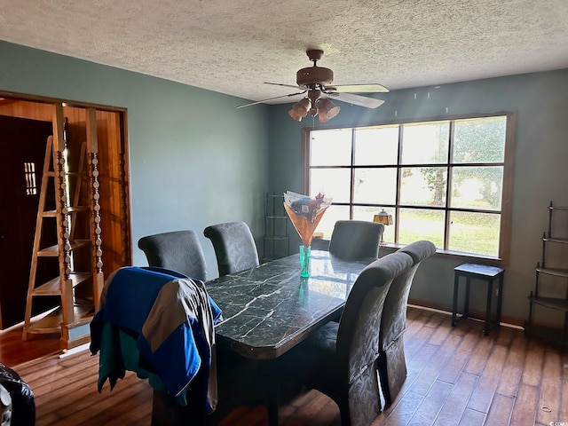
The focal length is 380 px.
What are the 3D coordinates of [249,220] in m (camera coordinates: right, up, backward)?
(-0.46, -0.10, -5.07)

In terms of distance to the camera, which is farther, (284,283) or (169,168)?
(169,168)

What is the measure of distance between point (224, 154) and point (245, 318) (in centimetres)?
296

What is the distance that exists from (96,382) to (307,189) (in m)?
3.27

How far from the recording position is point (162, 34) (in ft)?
8.36

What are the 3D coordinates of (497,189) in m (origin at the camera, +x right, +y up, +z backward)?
(2.15, 0.24, -3.80)

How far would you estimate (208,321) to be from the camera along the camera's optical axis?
1657mm

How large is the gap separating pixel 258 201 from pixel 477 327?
3.00 m

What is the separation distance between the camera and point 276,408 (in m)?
2.10

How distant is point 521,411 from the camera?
2379 millimetres

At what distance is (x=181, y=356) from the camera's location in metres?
1.49

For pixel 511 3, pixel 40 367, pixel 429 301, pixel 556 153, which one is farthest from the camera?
pixel 429 301

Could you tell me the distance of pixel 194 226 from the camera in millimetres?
4273

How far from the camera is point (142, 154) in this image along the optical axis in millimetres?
3652

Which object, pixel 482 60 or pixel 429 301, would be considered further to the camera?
pixel 429 301

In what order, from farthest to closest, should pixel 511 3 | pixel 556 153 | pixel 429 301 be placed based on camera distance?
pixel 429 301
pixel 556 153
pixel 511 3

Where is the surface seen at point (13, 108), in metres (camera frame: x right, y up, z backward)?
(-3.08, 1.19, -4.31)

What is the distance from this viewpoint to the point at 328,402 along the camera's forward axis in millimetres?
2477

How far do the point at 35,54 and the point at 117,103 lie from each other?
2.34 ft

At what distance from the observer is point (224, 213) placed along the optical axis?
4.67 meters

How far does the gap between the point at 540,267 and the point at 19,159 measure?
5052mm

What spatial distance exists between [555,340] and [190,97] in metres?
4.19

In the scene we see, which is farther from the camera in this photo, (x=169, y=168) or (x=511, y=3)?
(x=169, y=168)
